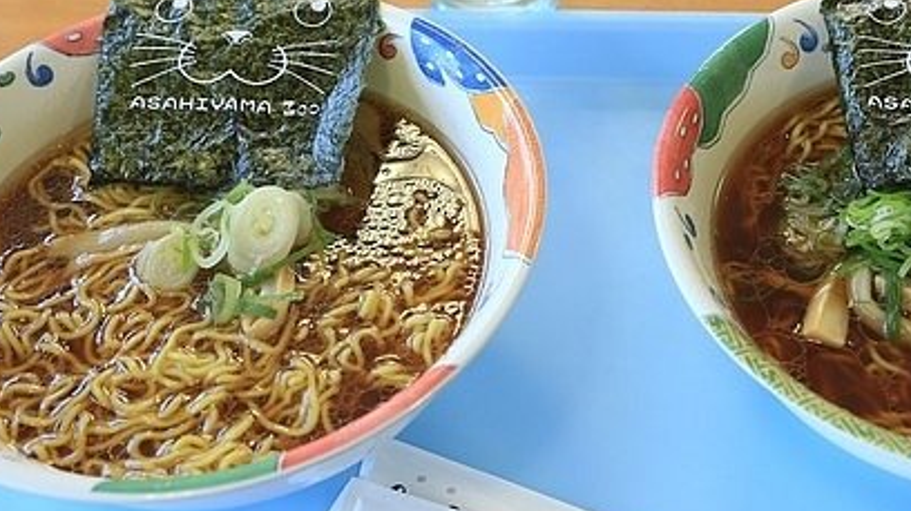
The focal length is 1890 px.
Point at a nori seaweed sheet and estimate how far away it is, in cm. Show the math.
Pixel: (233, 68)
Edge pixels: (94, 123), (378, 5)
Apparent size = sqrt((378 - 94)**2 + (123 - 5)**2) = 308 px
Physical size ~ 9.8 cm
Depth = focal length * physical size / apparent size = 1890 * 9.8 / 308 = 60.1 cm
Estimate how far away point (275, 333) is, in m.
0.568
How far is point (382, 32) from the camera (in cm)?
60.8
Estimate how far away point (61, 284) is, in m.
0.582
